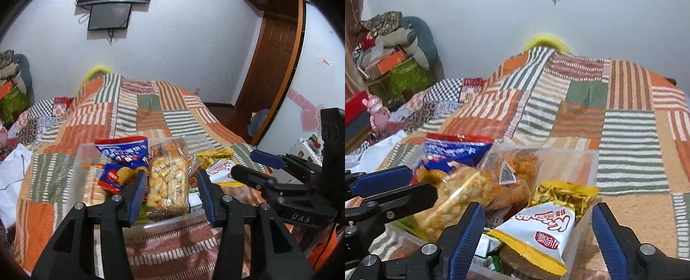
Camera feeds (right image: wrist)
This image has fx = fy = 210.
Point x=650, y=268 or the orange snack bag at x=508, y=182, farther from camera? Answer: orange snack bag at x=508, y=182
How much farther into the scene does the pink toy at x=378, y=112 lie than point x=632, y=239 (mm)? Digits only. Answer: 877
how far is it the orange snack bag at x=508, y=182 to the pink toy at x=378, y=112
Measure in mm. Digits only. Answer: 1066
What is the distance between the camera and point x=497, y=16 (mm)? Digits only. Answer: 1358
Would point x=561, y=50 be farther from the viewpoint than the yellow bag at x=564, y=196? Answer: Yep
